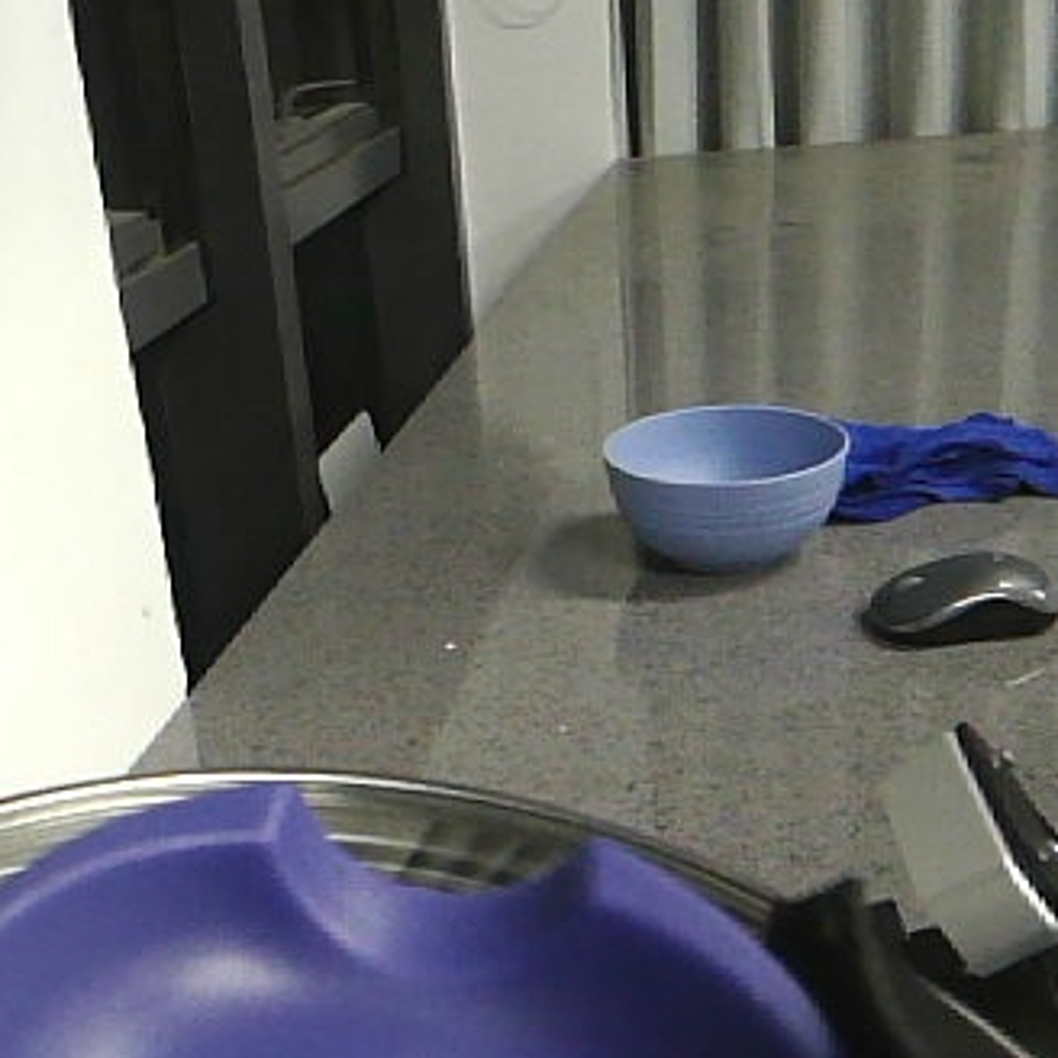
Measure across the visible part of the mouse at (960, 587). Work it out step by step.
Real size ~ 4.5 cm
Endpoints: (957, 556), (965, 639)
Apparent size = sqrt((965 - 957)**2 + (639 - 556)**2) = 83 px
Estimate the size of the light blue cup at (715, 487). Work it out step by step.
Real size ~ 13.0 cm
Endpoints: (611, 487), (840, 487)
Apparent size = 840 - 611 = 229 px
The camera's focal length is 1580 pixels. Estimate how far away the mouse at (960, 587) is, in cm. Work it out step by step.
Distance from the camera = focal length * real size / apparent size = 1580 * 4.5 / 83 = 85.7 cm
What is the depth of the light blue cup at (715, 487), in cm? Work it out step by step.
Distance from the camera = focal length * real size / apparent size = 1580 * 13.0 / 229 = 89.7 cm
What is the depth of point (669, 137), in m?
2.455
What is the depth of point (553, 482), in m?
1.130
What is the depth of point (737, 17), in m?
2.365
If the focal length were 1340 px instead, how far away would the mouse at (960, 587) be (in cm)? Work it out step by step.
Distance from the camera = focal length * real size / apparent size = 1340 * 4.5 / 83 = 72.7 cm
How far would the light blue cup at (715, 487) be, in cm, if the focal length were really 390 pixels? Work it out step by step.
Distance from the camera = focal length * real size / apparent size = 390 * 13.0 / 229 = 22.1 cm
